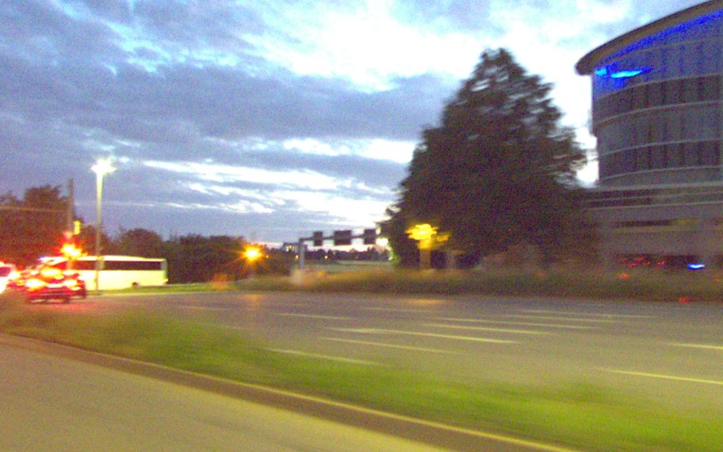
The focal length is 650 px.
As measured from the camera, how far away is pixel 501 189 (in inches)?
1205

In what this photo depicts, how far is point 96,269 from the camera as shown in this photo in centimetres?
6076

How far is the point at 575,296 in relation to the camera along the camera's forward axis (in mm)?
22692

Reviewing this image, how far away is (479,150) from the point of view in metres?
31.4

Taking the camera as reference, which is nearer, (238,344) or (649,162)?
(238,344)

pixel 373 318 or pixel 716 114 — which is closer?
pixel 373 318

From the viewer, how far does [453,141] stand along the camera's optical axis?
3336 cm

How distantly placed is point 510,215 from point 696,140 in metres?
14.4

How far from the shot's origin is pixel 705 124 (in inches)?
1493

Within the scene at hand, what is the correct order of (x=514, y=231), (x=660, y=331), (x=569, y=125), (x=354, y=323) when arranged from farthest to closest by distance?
(x=569, y=125) > (x=514, y=231) > (x=354, y=323) > (x=660, y=331)

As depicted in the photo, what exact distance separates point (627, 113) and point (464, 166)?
13835 millimetres

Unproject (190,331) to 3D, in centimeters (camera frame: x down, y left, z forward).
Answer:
(132, 217, 849)

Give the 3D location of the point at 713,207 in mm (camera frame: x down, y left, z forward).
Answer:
(-910, -17556, 30948)

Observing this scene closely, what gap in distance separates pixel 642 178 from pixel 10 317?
36151mm

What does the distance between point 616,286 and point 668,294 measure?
193 centimetres

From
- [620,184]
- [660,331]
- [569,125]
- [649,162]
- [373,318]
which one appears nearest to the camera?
[660,331]

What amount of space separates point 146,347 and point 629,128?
123ft

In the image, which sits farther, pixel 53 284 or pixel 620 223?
pixel 620 223

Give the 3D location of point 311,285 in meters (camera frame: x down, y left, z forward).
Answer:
(3.09, 2.58, 34.69)

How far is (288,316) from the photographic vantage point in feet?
58.2

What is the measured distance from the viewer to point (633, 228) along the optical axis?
113ft

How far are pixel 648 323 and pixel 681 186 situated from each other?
21989mm

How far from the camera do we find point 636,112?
39627mm
